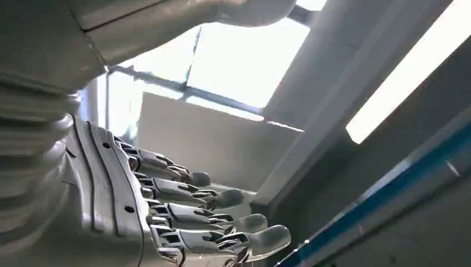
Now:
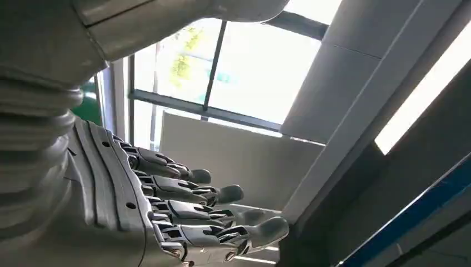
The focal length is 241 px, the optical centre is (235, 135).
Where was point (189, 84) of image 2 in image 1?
[169, 62]
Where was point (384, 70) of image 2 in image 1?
[362, 61]
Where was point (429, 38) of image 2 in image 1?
[405, 33]
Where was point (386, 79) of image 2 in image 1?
[363, 70]
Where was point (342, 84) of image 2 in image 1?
[321, 72]
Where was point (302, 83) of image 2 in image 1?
[283, 68]
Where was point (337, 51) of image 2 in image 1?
[319, 39]
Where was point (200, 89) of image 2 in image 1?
[180, 68]
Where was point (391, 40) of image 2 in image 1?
[371, 32]
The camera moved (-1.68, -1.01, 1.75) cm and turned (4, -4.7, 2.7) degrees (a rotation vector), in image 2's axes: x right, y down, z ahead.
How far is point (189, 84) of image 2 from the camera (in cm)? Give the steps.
Same point in image 1: (169, 62)
Lens distortion: small
Corrected for the turn = (169, 62) rotated by (-4, 4.7, -2.7) degrees = (188, 84)
Parallax in x = 188 - 189 = -1 px, too small to triangulate
Depth by eye ≈ 241.0 cm
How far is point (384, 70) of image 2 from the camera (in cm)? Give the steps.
Same point in image 1: (362, 61)
Lens distortion: small
Corrected for the turn = (362, 61) rotated by (-4, 4.7, -2.7) degrees = (382, 70)
Parallax in x = 382 - 384 = -2 px, too small to triangulate
Depth by eye ≈ 229.4 cm
